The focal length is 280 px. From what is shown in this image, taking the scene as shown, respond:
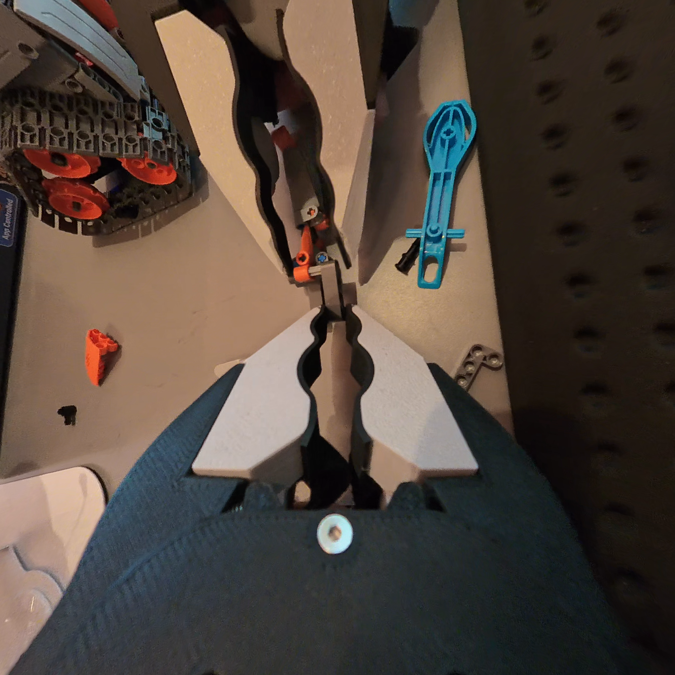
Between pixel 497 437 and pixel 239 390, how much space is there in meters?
0.071

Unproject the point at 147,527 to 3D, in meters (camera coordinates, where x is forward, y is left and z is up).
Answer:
(0.054, 0.036, -0.036)

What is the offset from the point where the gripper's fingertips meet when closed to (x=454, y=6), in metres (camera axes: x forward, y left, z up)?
(0.009, -0.066, 0.172)

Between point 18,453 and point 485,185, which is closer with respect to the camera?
point 485,185

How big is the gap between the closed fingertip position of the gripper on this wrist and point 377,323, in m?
0.041

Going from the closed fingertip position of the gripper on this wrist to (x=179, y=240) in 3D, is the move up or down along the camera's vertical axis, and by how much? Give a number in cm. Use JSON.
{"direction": "up", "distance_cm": 5.9}

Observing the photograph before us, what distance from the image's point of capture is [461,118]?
0.146 m

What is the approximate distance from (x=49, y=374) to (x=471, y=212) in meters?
0.359

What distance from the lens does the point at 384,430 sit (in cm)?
7.2

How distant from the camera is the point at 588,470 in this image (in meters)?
0.108

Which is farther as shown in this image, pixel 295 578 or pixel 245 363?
pixel 245 363

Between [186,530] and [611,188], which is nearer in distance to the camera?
[186,530]

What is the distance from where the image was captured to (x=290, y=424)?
7.3 centimetres

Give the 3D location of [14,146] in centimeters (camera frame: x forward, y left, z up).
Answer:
(15.6, 17.8, 10.6)

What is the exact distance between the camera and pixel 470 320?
0.473 ft

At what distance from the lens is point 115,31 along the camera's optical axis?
17.5 centimetres

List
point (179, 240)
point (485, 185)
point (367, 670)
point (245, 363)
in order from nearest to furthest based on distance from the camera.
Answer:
point (367, 670)
point (245, 363)
point (485, 185)
point (179, 240)

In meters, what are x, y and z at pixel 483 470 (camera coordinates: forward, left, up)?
(0.063, -0.032, -0.030)

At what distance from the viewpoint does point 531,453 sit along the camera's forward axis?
122 millimetres

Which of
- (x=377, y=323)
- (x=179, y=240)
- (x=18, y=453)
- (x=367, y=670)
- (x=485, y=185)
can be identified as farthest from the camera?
(x=18, y=453)

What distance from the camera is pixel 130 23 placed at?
10.1 centimetres

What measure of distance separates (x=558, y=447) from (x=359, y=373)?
86mm

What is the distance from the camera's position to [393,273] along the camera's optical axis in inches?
6.28

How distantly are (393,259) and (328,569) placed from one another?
14.4 cm

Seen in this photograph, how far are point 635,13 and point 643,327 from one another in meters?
0.128

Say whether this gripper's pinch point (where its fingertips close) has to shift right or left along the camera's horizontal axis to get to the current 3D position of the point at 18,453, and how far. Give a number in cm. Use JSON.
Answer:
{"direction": "left", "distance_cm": 29.1}

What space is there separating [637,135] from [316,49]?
12.7 cm
